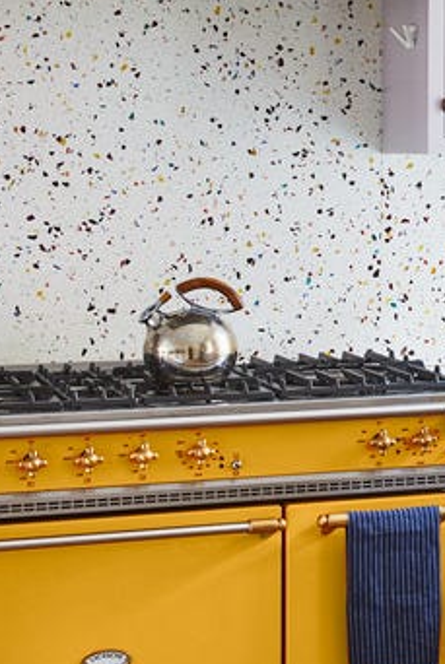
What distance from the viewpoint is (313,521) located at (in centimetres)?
323

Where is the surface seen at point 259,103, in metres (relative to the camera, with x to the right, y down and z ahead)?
(0.08, -0.52, 3.70)

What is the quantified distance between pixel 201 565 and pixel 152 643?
170 millimetres

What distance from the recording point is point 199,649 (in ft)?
10.5

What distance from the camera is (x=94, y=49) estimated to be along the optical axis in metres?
3.57

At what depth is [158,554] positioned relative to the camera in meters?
3.15

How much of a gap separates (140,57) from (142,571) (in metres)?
1.15

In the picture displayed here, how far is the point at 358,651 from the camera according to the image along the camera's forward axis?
128 inches

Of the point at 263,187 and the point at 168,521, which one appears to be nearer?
the point at 168,521

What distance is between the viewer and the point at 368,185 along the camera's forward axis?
3.81 meters

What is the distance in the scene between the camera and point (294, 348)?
12.4 feet

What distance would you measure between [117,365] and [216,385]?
343mm

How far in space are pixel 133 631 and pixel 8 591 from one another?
25cm

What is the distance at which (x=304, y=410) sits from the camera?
3.19 metres

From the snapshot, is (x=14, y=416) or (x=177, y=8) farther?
(x=177, y=8)

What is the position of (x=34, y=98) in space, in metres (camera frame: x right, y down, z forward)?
(-0.41, -0.51, 3.55)

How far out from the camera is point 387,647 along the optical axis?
3.26m

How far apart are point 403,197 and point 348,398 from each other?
0.77 m

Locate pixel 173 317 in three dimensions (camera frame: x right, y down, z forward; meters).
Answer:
(-0.10, -0.03, 3.30)

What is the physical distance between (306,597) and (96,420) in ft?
1.84
